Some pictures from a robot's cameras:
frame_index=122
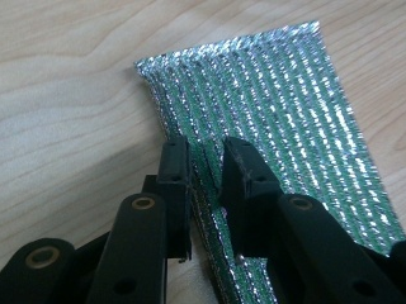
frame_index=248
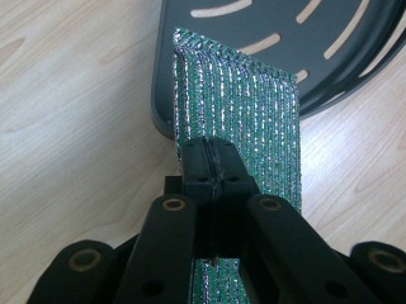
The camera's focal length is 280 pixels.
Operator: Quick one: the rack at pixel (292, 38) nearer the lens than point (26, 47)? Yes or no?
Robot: No
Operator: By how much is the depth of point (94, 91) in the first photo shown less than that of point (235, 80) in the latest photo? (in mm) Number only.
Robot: 32
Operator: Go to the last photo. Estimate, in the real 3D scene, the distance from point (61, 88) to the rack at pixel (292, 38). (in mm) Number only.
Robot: 201
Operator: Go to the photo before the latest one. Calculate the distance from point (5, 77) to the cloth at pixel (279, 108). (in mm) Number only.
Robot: 124
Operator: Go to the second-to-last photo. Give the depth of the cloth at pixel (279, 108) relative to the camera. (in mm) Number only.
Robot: 131
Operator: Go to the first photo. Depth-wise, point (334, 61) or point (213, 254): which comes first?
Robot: point (213, 254)
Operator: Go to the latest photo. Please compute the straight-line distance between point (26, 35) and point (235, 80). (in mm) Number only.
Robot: 176
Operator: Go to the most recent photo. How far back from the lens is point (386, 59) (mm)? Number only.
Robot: 222
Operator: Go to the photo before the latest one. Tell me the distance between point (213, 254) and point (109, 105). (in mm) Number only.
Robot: 79
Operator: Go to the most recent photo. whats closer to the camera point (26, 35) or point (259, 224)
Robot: point (259, 224)
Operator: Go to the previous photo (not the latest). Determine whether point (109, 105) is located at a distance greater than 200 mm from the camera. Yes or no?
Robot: No
